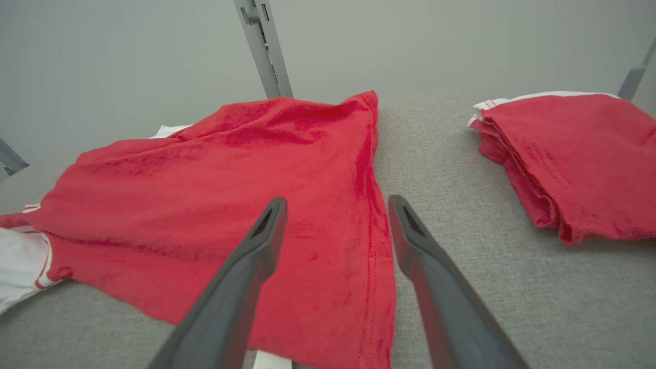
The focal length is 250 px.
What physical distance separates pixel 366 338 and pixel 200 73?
75.7 cm

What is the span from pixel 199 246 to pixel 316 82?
57.6 centimetres

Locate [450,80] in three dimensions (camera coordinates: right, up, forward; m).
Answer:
(0.323, 0.270, 0.662)

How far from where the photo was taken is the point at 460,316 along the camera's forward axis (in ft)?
0.201

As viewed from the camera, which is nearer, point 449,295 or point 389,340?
point 449,295

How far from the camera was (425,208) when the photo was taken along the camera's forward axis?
206mm

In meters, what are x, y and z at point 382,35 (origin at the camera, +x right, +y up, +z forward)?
(0.129, 0.352, 0.600)

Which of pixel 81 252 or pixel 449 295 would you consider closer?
pixel 449 295

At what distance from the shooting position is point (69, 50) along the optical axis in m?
0.640

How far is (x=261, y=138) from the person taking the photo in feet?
0.993

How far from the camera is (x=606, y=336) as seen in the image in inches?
5.01

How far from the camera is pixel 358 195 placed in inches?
8.23

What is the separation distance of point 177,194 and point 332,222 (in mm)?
161

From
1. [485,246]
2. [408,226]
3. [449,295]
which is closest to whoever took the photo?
[449,295]

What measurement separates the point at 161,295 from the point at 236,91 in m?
0.644

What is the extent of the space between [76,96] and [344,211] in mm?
967

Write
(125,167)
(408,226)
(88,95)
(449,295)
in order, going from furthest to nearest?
1. (88,95)
2. (125,167)
3. (408,226)
4. (449,295)

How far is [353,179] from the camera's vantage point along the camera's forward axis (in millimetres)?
219

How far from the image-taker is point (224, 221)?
0.213 m

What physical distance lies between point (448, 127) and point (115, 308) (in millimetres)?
357

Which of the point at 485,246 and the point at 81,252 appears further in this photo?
the point at 81,252

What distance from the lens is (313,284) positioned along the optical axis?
162 millimetres

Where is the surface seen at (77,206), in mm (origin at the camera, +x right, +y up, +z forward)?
(-251, -24, 244)
